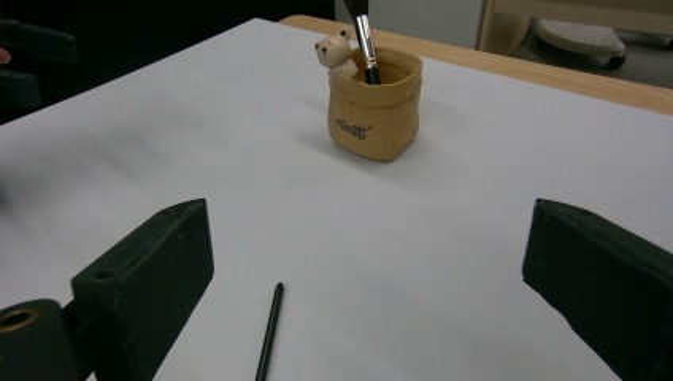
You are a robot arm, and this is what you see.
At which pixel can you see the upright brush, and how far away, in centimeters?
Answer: [362, 38], 29.8 centimeters
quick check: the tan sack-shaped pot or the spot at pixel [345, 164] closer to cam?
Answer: the tan sack-shaped pot
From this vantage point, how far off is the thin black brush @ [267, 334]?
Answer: 20.6 centimeters
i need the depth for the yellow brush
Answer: no yellow brush in this image
